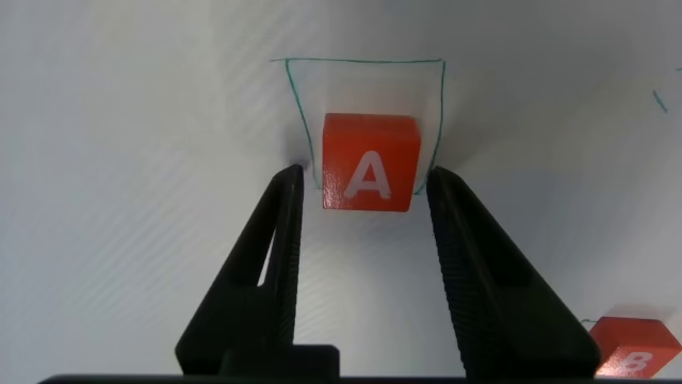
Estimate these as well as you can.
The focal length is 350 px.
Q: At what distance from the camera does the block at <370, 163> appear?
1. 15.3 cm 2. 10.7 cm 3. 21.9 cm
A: 2
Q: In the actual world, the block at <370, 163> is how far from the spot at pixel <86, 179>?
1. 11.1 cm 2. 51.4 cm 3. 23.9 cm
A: 1
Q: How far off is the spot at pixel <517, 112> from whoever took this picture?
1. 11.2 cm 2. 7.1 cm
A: 1
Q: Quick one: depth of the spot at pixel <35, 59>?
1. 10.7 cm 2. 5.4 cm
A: 1
